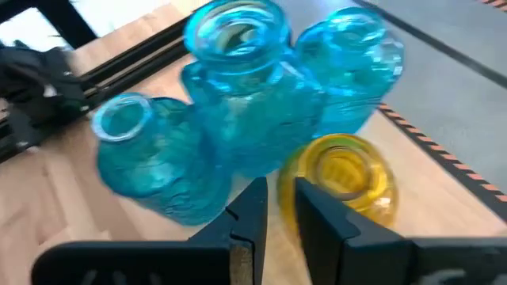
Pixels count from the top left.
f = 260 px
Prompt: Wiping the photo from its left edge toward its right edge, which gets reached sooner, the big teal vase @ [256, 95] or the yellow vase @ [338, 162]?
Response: The big teal vase.

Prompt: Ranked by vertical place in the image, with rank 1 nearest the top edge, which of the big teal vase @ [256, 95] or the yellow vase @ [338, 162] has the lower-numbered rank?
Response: The big teal vase.

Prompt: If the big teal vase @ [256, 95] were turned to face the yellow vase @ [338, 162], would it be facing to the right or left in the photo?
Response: Right.

